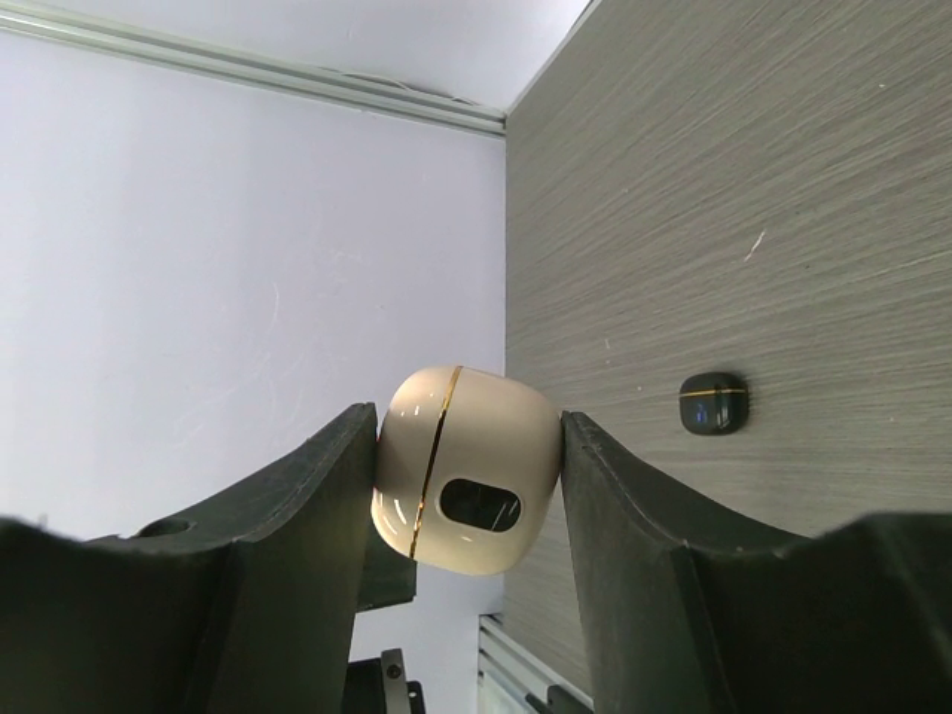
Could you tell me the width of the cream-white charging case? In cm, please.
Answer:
approximately 4.2 cm
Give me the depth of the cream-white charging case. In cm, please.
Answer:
approximately 13.5 cm
